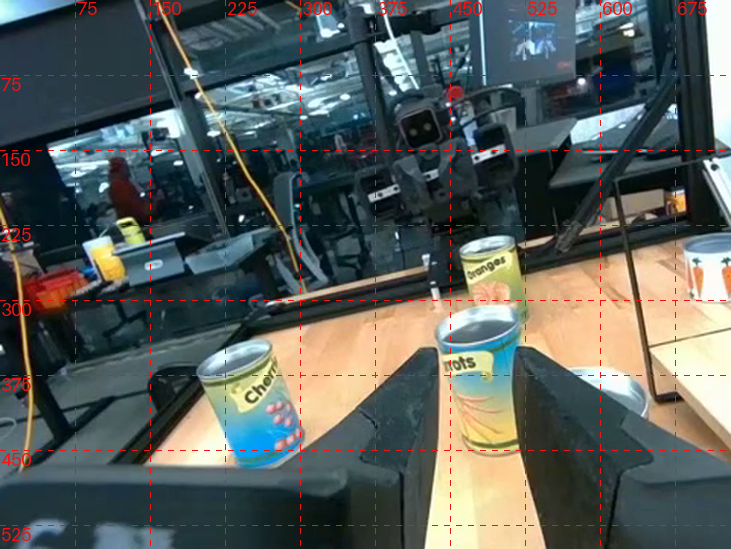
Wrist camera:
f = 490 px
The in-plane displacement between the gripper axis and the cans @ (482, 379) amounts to 3 centimeters right and 13 centimeters down.
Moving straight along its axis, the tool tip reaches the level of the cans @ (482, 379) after 21 centimeters.
